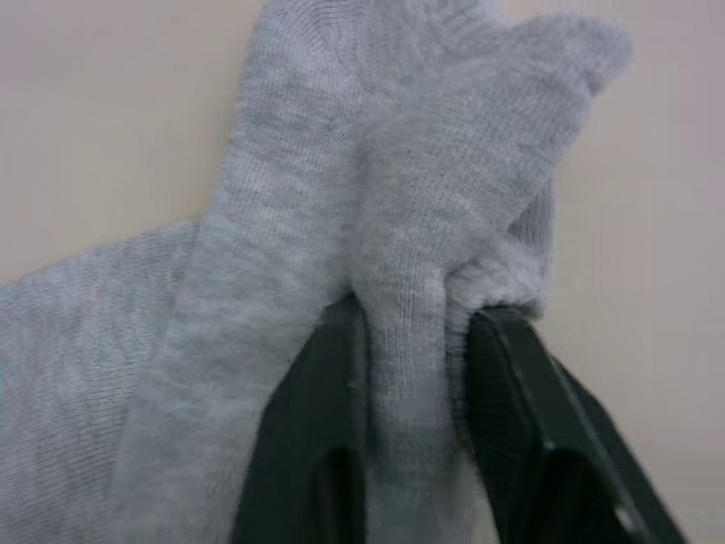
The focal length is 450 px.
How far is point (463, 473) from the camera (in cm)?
8.2
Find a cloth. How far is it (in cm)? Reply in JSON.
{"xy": [419, 118], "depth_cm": 8.8}
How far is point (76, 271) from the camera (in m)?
0.103
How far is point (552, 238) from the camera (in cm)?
8.9
